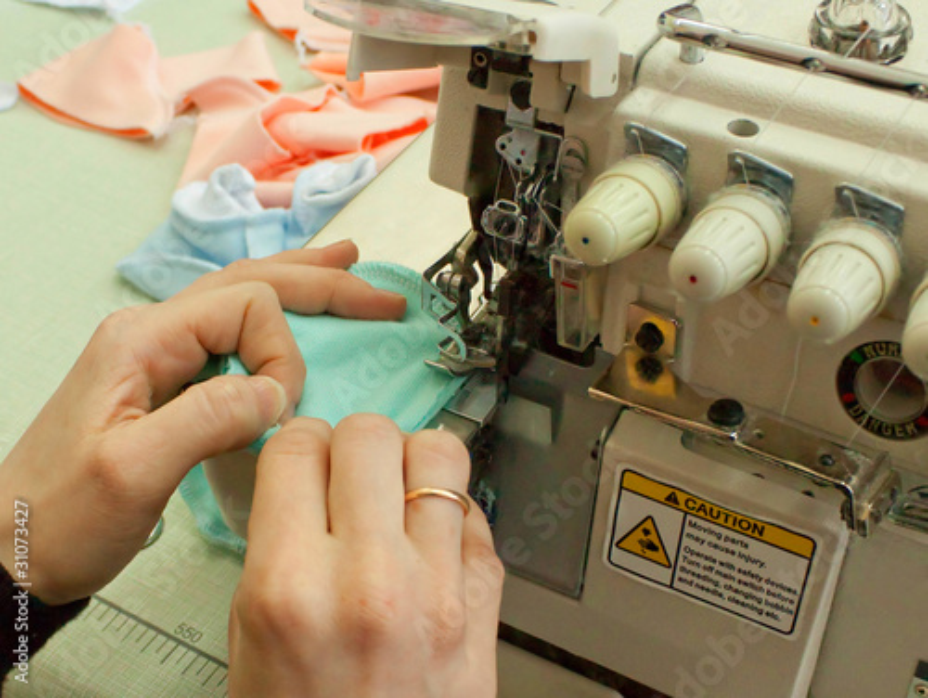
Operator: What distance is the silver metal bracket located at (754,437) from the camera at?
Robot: Depth: 54.6 centimeters.
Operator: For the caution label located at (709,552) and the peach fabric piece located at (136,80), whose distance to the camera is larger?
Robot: The peach fabric piece.
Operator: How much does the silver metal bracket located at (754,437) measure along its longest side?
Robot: Around 10.2 centimeters, longest side.
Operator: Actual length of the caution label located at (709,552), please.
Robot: Maybe 7.1 centimeters.
